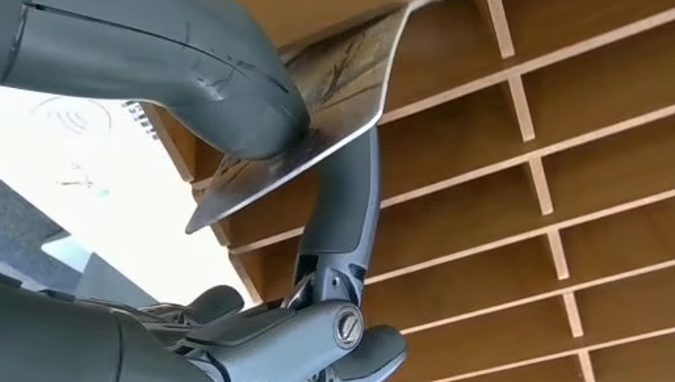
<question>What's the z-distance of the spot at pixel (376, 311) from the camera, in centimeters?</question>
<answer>21.4 cm.</answer>
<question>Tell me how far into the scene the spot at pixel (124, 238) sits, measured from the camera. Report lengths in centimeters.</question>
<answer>32.7 cm.</answer>
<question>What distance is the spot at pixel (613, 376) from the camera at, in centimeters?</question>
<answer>22.4 cm.</answer>
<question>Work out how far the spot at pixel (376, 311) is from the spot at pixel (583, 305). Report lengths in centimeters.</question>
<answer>7.5 cm.</answer>
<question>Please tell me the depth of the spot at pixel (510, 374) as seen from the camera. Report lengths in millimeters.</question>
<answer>236 mm.</answer>
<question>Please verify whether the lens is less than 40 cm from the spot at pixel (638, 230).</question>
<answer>Yes.</answer>
